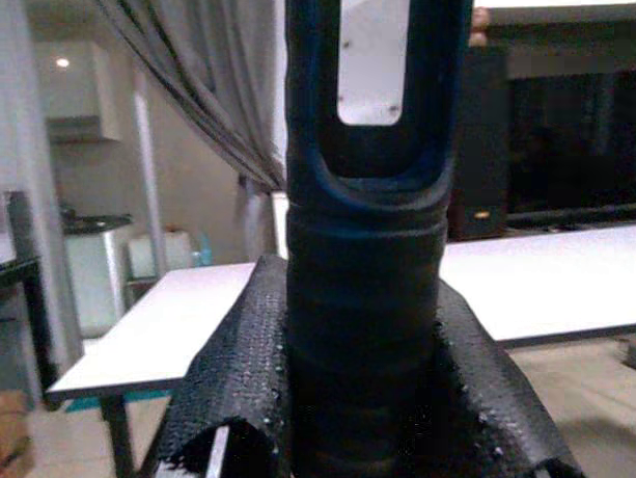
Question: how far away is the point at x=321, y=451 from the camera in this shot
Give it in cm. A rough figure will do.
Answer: approximately 7 centimetres

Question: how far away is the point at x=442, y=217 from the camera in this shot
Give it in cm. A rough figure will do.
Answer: approximately 6 centimetres

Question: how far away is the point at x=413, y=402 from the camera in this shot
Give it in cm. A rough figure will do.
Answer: approximately 7 centimetres

